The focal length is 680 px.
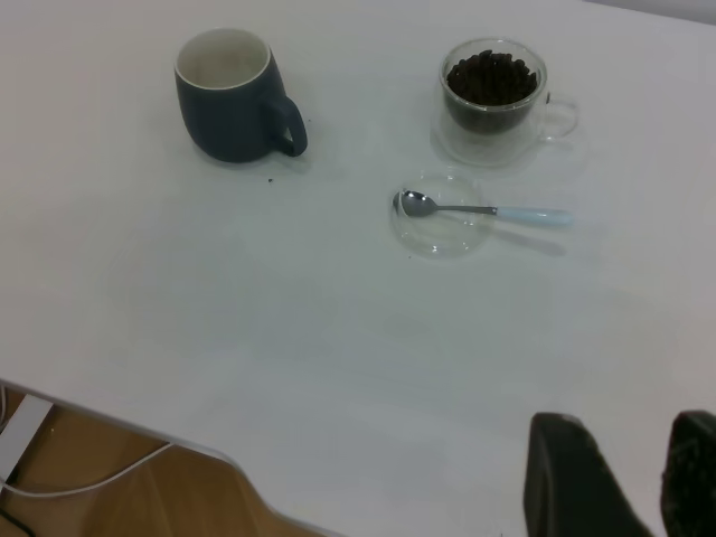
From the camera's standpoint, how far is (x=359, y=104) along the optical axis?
644mm

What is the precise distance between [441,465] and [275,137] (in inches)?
11.90

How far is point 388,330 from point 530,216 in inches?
6.27

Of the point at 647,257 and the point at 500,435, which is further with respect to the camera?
the point at 647,257

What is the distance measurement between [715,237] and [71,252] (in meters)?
0.524

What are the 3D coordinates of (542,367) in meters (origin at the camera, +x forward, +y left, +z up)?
(0.498, -0.138, -0.068)

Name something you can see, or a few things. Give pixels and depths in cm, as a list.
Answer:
- spoon (481,209): 57.4 cm

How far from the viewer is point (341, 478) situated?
1.516 ft

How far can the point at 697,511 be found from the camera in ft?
0.384

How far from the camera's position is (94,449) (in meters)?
1.362

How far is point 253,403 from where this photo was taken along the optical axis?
492mm

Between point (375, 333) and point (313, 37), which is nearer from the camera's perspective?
point (375, 333)

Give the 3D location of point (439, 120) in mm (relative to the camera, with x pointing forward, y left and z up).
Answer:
(630, -80, 143)

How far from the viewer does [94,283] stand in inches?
21.70

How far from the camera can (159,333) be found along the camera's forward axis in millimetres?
525

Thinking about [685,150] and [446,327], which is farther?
[685,150]

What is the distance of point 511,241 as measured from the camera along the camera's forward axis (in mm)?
557

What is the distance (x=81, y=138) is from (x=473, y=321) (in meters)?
0.397
